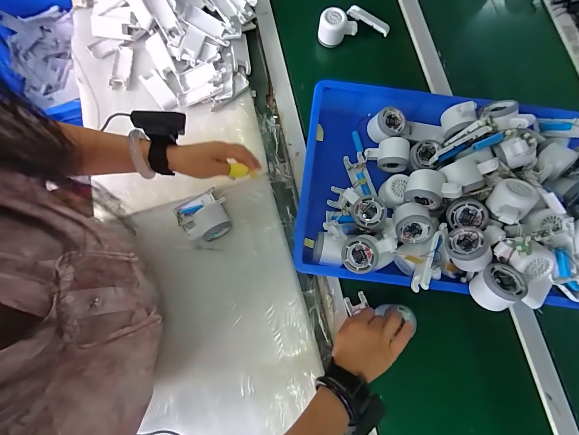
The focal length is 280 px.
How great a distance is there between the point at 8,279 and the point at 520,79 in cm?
114.4

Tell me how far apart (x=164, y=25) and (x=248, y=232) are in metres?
0.472

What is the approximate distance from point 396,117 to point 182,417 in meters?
0.653

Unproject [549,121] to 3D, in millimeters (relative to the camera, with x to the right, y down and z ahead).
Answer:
(498, -183, 528)

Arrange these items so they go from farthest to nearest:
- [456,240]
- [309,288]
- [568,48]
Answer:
[568,48]
[309,288]
[456,240]

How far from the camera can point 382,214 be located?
0.480 metres

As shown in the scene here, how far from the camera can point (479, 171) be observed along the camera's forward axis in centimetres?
46.1

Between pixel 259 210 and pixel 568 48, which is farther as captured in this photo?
pixel 568 48

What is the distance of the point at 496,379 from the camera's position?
606mm

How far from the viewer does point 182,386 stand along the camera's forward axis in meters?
0.478

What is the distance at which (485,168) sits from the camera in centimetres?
45.5

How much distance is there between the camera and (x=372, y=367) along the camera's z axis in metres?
0.395

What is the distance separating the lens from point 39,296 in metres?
0.225

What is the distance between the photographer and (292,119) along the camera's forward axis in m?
0.601

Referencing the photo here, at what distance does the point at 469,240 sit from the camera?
43.3cm

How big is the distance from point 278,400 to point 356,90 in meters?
0.572

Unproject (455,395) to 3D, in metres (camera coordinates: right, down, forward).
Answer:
(0.366, 0.391, 0.608)

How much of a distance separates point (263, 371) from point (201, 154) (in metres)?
0.385

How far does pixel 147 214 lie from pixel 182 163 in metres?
0.190

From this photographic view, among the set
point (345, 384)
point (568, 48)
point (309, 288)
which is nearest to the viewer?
point (345, 384)

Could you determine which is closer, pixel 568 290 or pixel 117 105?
pixel 568 290

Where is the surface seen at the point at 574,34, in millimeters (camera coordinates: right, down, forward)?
(664, -425, 643)

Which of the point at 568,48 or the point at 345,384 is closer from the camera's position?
the point at 345,384
